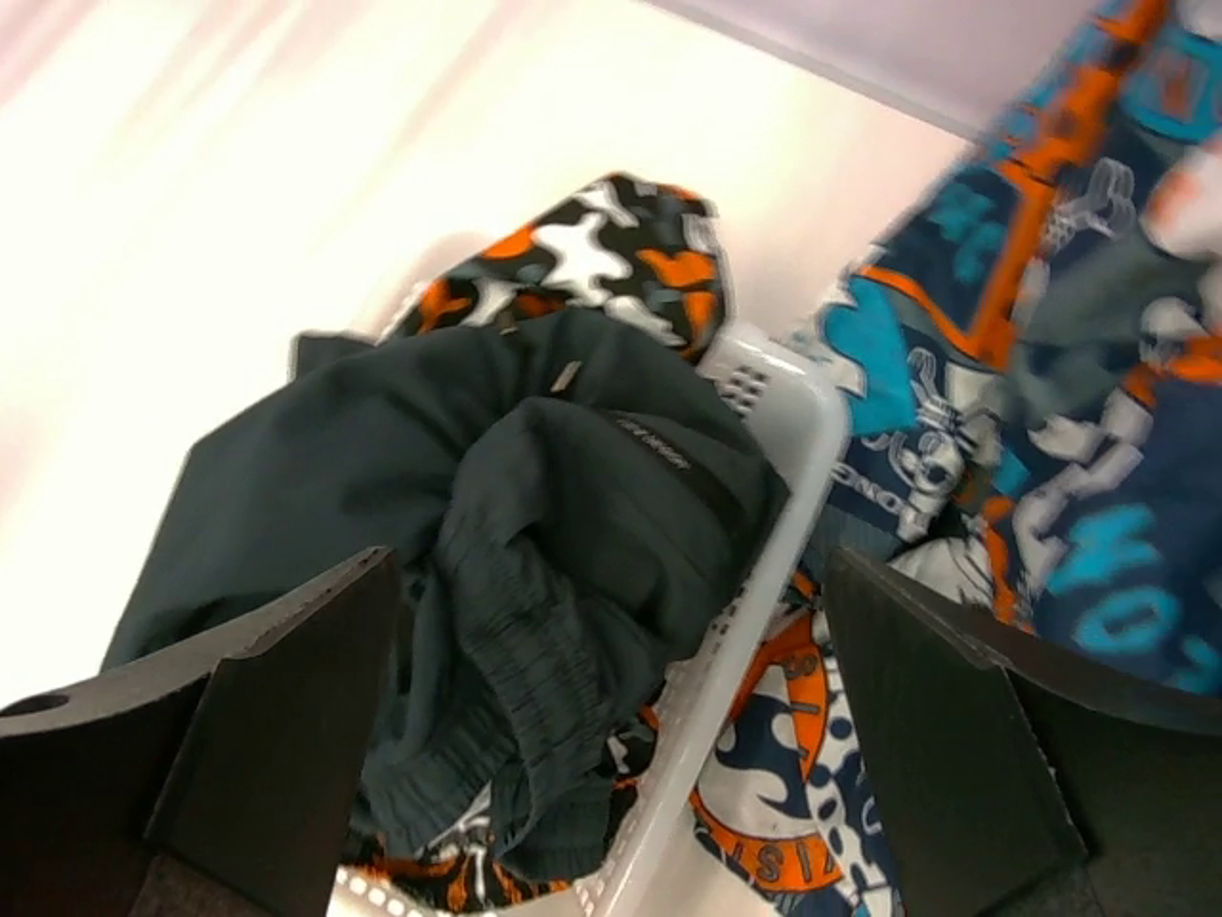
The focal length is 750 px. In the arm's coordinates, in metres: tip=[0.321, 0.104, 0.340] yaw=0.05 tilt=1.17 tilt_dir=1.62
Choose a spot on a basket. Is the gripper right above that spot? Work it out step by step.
Basket: pixel (774, 390)
Going straight down, the gripper lands at: (610, 634)
Error right in the picture ≈ 0.089 m
Error up in the picture ≈ 0.134 m
Picture right, in the arm's axes = (cos(yaw), sin(yaw)) = (cos(0.05), sin(0.05)) = (0.999, 0.050)
Picture up, in the arm's axes = (-sin(yaw), cos(yaw)) = (-0.050, 0.999)
Move = error right × picture right + error up × picture up = 0.089 × (0.999, 0.050) + 0.134 × (-0.050, 0.999) = (0.082, 0.138) m
Target = tip + move = (0.321, 0.104) + (0.082, 0.138) = (0.403, 0.242) m
Length of the move = √(0.082² + 0.138²) = 0.161 m
Lined up (within 0.02 m)? 0.161 ≥ 0.02, so no
